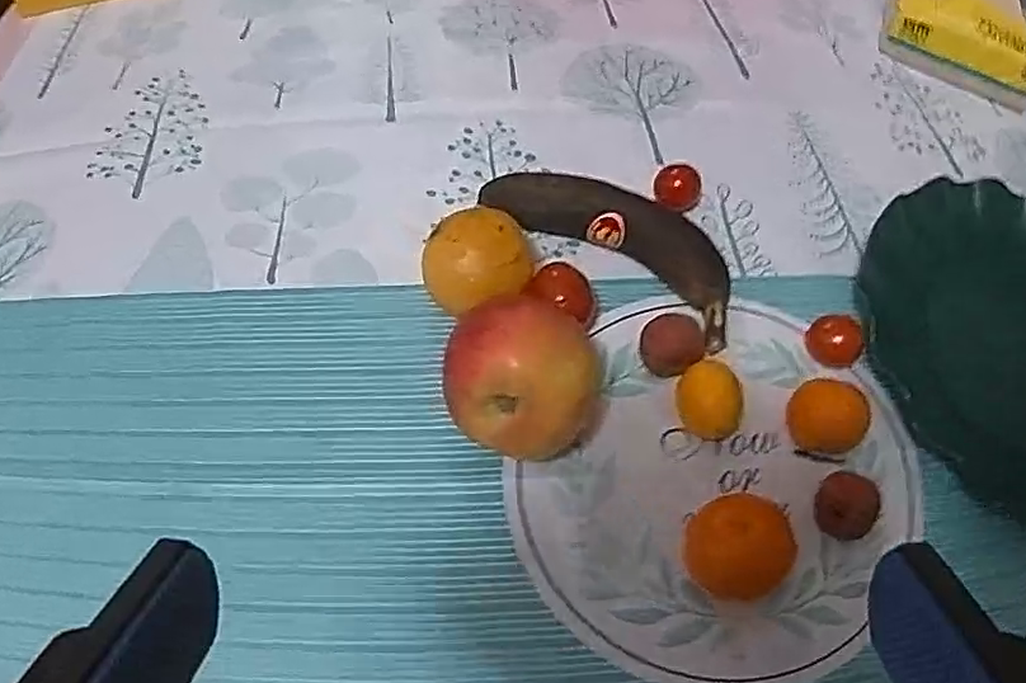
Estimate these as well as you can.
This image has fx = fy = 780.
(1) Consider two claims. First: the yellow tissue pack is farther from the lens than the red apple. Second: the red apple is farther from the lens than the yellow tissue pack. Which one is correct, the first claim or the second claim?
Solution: The first claim.
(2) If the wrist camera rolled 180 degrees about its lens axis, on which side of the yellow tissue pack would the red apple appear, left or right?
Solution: Right.
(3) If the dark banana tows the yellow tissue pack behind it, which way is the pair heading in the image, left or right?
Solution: Left.
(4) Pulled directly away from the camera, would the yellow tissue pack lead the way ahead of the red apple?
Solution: Yes.
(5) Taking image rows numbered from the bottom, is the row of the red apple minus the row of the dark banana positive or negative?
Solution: Negative.
